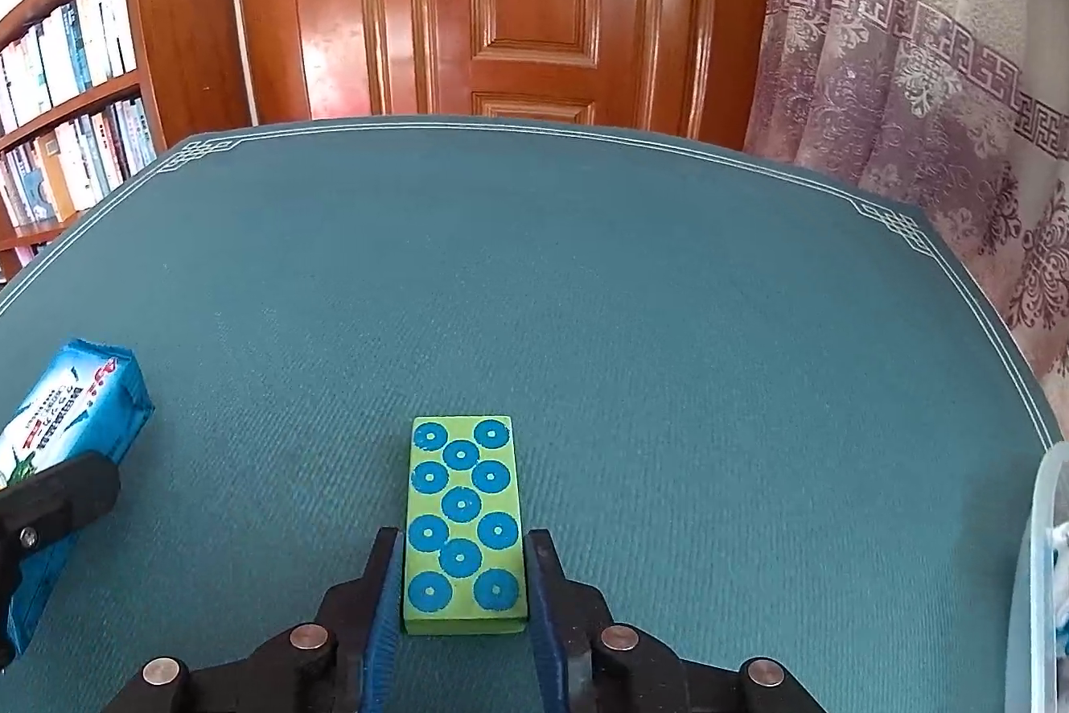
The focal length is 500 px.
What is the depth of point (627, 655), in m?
0.07
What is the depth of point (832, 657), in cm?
9.8
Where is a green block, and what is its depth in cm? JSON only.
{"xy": [466, 574], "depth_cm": 10.9}
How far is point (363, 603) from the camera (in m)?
0.09
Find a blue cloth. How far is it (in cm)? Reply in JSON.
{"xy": [783, 432], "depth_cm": 15.1}
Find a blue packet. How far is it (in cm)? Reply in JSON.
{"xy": [90, 400], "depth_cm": 11.5}
